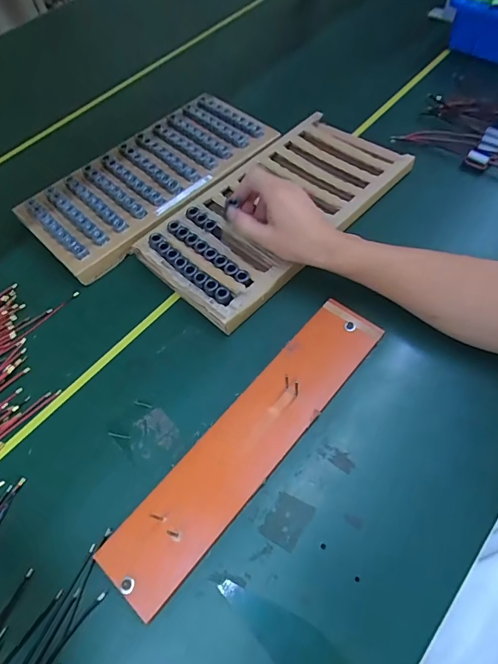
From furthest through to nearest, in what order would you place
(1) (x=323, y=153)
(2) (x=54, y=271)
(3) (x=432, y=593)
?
(1) (x=323, y=153) → (2) (x=54, y=271) → (3) (x=432, y=593)

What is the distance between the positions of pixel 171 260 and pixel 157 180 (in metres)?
0.154

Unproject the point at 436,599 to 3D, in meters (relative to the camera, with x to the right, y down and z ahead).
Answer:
(0.149, 0.212, 0.319)

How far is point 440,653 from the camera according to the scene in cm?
34.5

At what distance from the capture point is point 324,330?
0.439 m

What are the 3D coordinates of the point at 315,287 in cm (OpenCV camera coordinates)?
(7.5, -5.1, 45.7)

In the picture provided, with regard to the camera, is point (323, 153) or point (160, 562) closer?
point (160, 562)

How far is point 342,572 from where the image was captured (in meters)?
0.337

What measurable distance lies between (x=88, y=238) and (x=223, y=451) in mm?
327

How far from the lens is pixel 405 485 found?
36.9 centimetres

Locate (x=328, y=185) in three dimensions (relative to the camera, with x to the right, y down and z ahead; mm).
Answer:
(108, -198, 544)

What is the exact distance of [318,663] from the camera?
30.6 centimetres

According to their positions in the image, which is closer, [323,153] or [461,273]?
[461,273]

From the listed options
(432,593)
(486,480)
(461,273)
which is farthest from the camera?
(461,273)

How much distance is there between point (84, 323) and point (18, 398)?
110 mm

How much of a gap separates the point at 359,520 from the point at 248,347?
0.668 ft

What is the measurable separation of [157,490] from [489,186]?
0.551m

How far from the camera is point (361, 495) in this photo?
367 mm

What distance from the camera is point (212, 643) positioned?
0.317 m

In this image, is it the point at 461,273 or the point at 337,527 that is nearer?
the point at 337,527

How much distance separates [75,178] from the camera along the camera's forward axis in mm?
584

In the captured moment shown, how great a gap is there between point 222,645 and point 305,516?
11.7 cm

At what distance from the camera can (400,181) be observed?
545mm
